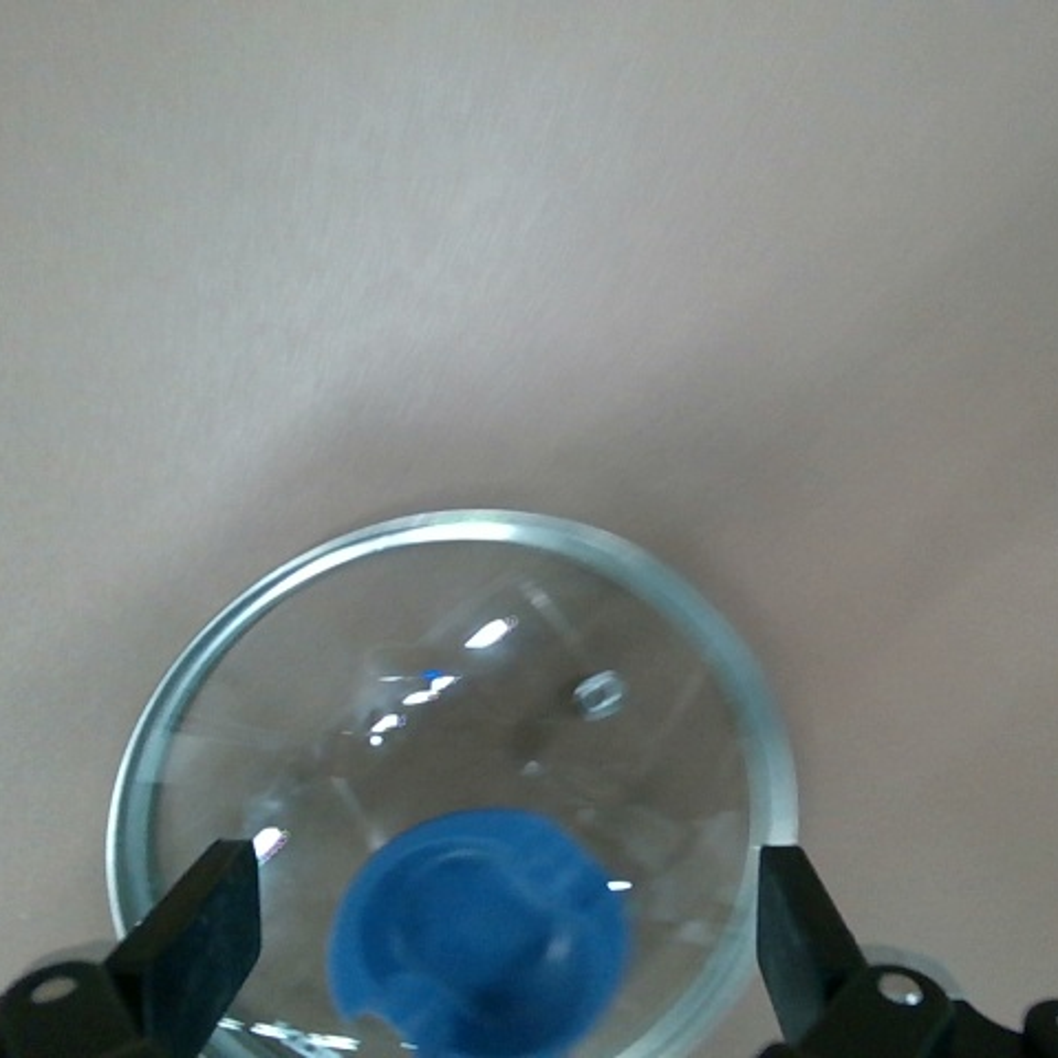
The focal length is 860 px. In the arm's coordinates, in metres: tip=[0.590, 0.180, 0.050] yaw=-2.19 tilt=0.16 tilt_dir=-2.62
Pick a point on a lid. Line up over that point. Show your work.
Lid: at (519, 673)
Where the gripper would land: (510, 845)
Gap right in the image ≈ 0.006 m
Gap up in the image ≈ 0.020 m
Image right, in the arm's axes = (cos(yaw), sin(yaw)) = (cos(-2.19), sin(-2.19)) = (-0.580, -0.814)
Image up, in the arm's axes = (-sin(yaw), cos(yaw)) = (0.814, -0.580)
Move = gap right · image right + gap up · image up = 0.006 · (-0.580, -0.814) + 0.020 · (0.814, -0.580) = (0.013, -0.016) m
Target = tip + move = (0.590, 0.180) + (0.013, -0.016) = (0.603, 0.164) m
Distance to move = √(0.013² + (-0.016)²) = 0.021 m
Lined up already (within 0.02 m)? 0.021 ≥ 0.02, so no
